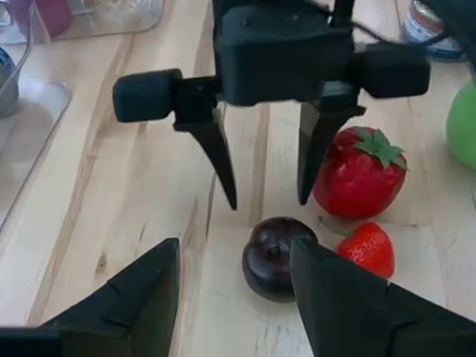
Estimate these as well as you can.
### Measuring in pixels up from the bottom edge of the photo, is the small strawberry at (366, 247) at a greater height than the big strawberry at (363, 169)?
no

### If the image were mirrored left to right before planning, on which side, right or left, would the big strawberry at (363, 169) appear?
left

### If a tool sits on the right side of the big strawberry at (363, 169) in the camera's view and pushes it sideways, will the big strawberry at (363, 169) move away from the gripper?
no

